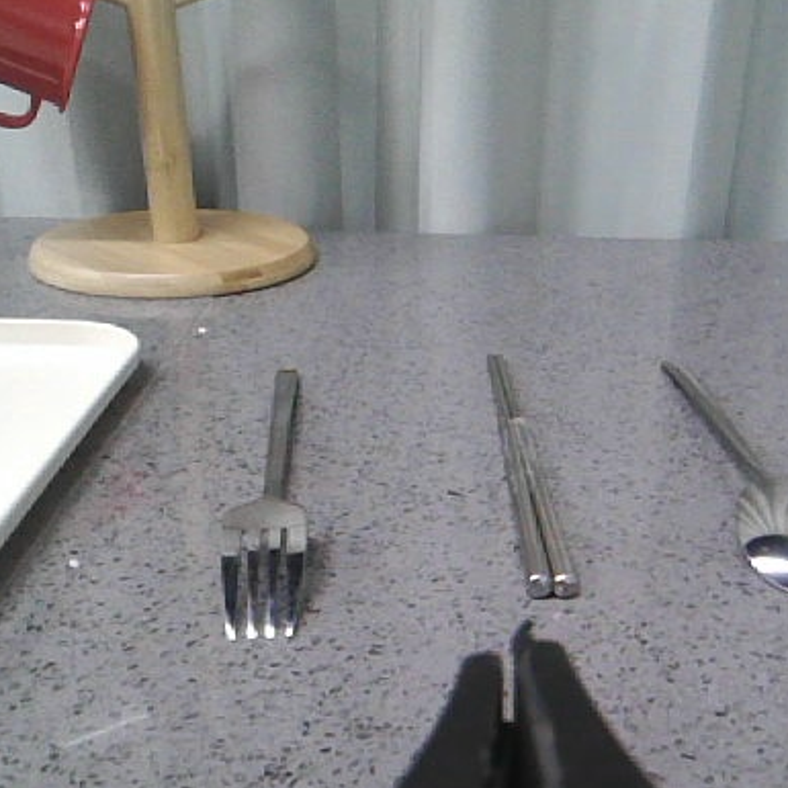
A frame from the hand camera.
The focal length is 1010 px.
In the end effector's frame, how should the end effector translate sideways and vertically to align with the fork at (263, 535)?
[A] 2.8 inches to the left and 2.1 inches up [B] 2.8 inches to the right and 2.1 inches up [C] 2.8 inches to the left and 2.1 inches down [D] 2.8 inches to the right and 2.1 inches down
[C]
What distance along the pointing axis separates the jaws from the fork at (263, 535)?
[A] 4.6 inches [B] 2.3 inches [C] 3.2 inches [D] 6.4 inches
[D]
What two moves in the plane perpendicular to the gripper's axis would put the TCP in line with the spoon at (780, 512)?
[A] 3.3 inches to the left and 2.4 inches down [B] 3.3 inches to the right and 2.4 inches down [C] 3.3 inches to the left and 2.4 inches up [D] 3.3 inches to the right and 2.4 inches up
[B]
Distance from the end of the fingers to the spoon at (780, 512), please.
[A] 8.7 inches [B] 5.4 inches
[A]
